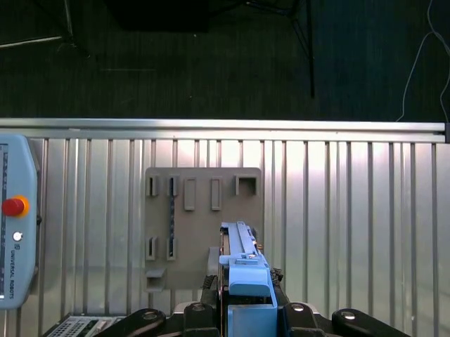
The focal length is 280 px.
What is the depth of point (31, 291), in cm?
49.5
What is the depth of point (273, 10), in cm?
124.6
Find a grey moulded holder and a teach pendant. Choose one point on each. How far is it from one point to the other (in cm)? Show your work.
Grey moulded holder: at (204, 210), depth ≈ 49.2 cm
Teach pendant: at (13, 232), depth ≈ 45.7 cm
Gap in the image plane ≈ 31.6 cm
Depth gap = 49.2 - 45.7 = 3.5 cm
Total distance = sqrt(gap in the image plane^2 + depth gap^2) = sqrt(31.6^2 + 3.5^2) = 31.8 cm
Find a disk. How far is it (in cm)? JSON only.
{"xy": [242, 246], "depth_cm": 18.8}
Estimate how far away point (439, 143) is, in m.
0.512
